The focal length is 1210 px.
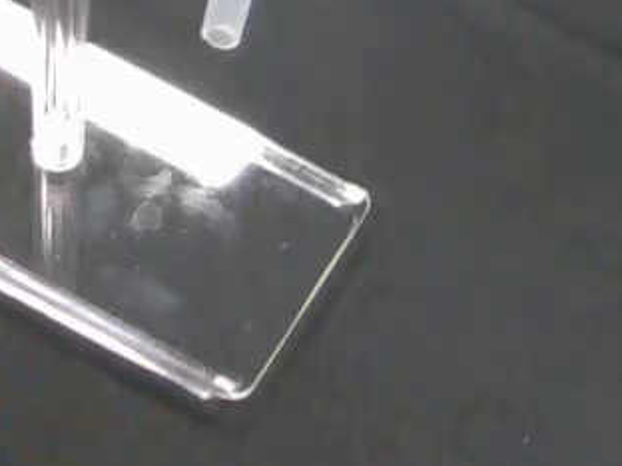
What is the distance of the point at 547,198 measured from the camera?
463mm

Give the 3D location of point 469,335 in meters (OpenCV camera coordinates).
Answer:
(0.055, 0.036, 0.421)

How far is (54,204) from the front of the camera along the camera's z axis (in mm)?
419

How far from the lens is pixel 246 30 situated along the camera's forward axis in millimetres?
482

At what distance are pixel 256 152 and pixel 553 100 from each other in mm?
130

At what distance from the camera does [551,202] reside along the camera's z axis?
0.46m

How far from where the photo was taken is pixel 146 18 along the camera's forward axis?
0.47 meters

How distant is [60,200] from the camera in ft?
1.38

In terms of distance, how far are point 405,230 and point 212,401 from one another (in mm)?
99

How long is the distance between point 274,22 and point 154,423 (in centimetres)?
18.0

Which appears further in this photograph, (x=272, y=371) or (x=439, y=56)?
(x=439, y=56)

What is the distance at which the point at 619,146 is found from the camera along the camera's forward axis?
0.48 meters

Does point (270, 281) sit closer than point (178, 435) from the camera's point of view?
No

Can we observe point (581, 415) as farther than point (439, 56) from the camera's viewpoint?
No

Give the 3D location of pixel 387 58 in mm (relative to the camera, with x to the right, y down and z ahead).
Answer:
(31, -71, 488)

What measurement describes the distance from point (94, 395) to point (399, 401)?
9.6 cm

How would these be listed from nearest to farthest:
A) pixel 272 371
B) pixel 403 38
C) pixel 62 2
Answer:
1. pixel 62 2
2. pixel 272 371
3. pixel 403 38

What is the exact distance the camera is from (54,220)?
41.6cm

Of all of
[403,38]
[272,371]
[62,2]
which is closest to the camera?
[62,2]

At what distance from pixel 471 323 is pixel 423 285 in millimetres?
22

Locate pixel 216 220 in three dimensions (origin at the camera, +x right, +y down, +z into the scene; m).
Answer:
(-0.033, -0.005, 0.428)

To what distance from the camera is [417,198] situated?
451mm

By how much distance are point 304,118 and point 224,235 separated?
0.211 ft
